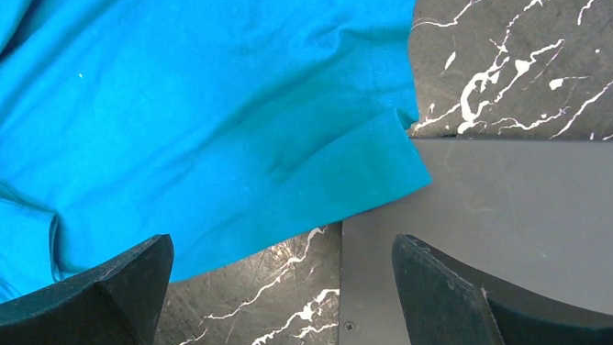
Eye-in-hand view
> what sideways move puts the gripper in line with the garment located at column 136, row 102?
8.7cm left
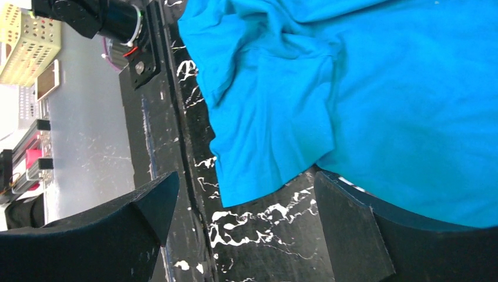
> what sideways move puts the gripper in line with the cloth located at column 348, row 84?
9.1cm right
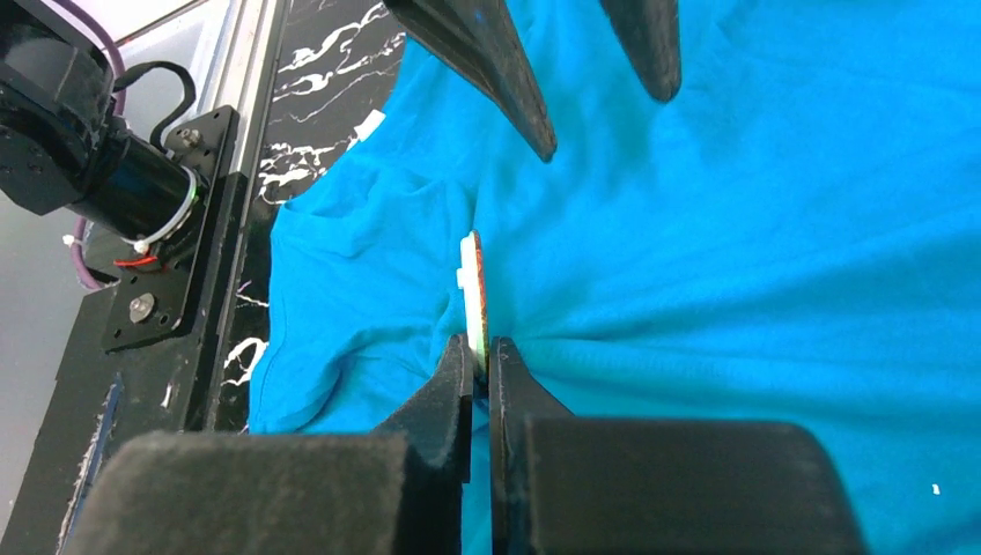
> what sideways move puts the gripper in line with the cloth located at column 734, row 249?
10.6cm right
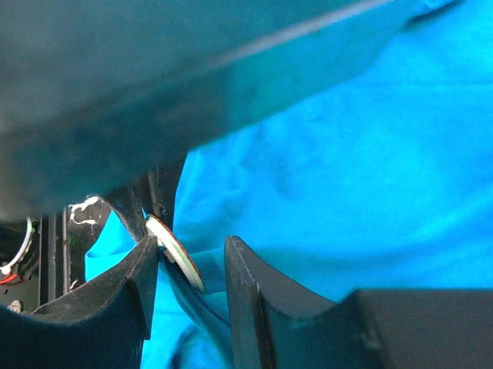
> what sideways move puts the gripper in line with the cloth located at column 372, row 188?
11.0cm right
